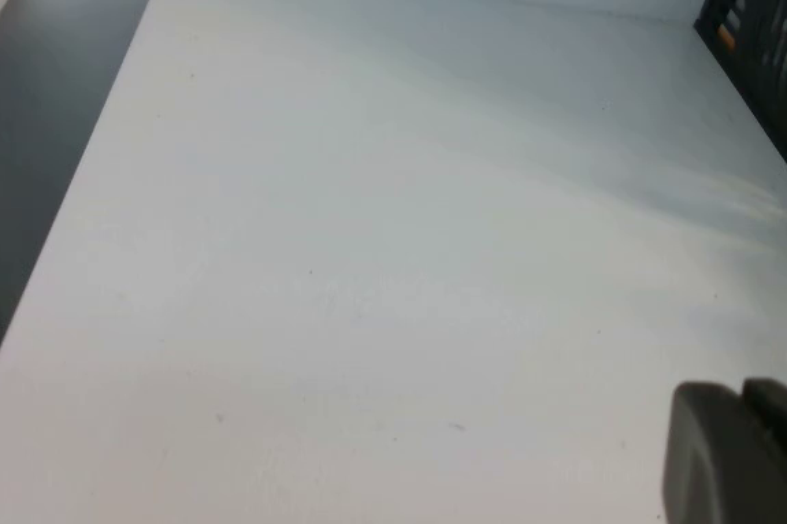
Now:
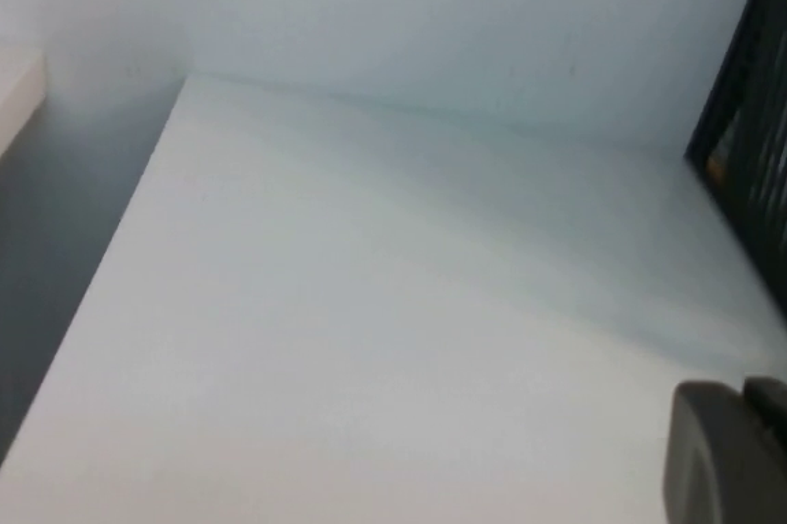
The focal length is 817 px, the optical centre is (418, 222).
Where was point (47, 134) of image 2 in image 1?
[27, 16]
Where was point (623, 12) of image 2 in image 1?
out of view
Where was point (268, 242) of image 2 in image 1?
[260, 122]
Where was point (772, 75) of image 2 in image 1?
out of view
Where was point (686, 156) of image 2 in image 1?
[696, 26]
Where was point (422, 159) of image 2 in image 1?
[419, 35]
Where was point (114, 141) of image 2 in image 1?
[97, 22]
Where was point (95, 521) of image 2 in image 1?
[90, 396]
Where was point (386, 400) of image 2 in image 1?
[384, 277]
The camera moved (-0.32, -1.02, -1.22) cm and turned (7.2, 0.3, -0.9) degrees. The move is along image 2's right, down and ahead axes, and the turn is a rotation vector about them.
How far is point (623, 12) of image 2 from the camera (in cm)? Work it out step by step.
Match in image 1: out of view, so can't triangulate
Estimated depth ≈ 56.7 cm
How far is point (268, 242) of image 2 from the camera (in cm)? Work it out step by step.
Match in image 1: (260, 122)
Lens distortion: small
With the camera's turn undone = (260, 122) rotated by (-7.2, -0.3, 0.9) degrees = (258, 223)
Disparity in y = 223 − 242 = -19 px
Pixels from centre = 223 − 222 = 1 px
Depth = (focal length × move down − pixels from centre × move ahead) ÷ disparity = (817 × (-1.02) − 1 × (-1.22)) ÷ (-19) = (-833.34 − (-1.22)) ÷ (-19) = -832.12 ÷ (-19) = 43.8 cm
